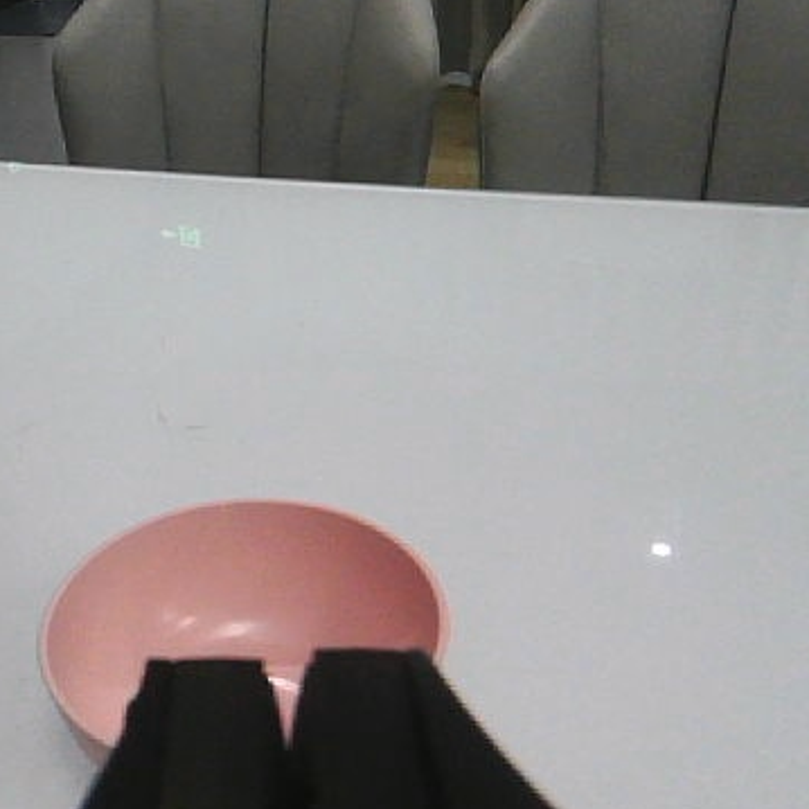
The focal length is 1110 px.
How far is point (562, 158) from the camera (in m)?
1.19
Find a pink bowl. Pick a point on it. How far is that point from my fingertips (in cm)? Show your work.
Where the fingertips would meet: pixel (290, 740), depth ≈ 11.7 cm
Pink bowl: pixel (264, 580), depth ≈ 42.5 cm
Forward = object depth − fingertip depth = 42.5 − 11.7 = 30.8 cm
Right of the fingertips ≈ -0.2 cm
Down from the fingertips ≈ 2.4 cm
Total distance = √(forward² + right² + down²) = √(30.8² + (-0.2)² + 2.4²) = 30.9 cm
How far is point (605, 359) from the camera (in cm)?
63.6
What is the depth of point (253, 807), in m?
0.09
